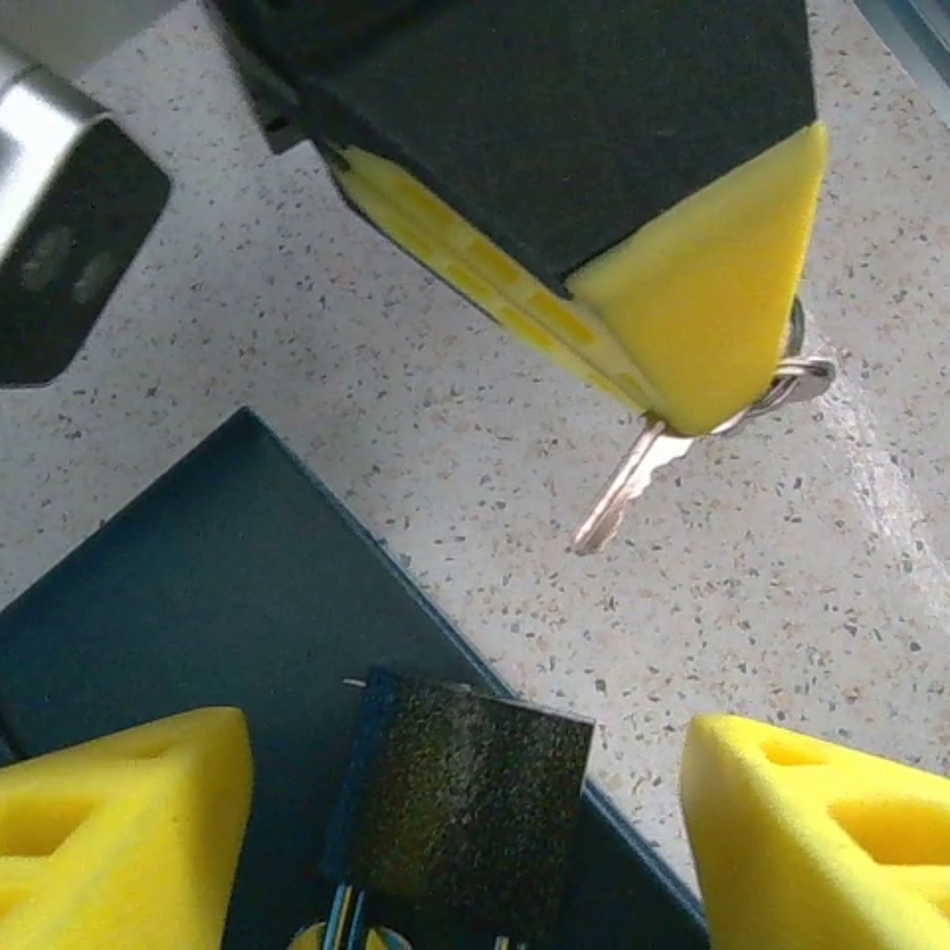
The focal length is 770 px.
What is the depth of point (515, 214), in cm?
8.5
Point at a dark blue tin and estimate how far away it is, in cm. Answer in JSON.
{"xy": [198, 594], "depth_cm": 12.3}
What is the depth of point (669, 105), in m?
0.085
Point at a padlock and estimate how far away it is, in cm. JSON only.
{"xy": [464, 796], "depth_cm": 9.3}
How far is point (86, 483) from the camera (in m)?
0.268
